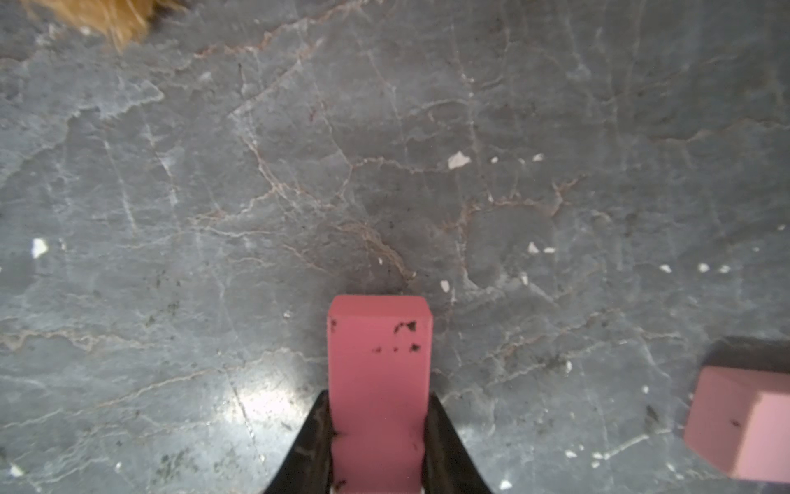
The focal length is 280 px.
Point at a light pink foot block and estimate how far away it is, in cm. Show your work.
Position in the image: (379, 330)
Edge pixels: (329, 394), (428, 394)
Size in the image = 428 - 329 = 99 px
Real size: about 3.0 cm
Depth = focal length * real size / size in the image = 280 * 3.0 / 99 = 8.5 cm
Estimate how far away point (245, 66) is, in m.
0.085
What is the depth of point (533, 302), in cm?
9.7
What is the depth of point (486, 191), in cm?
9.2
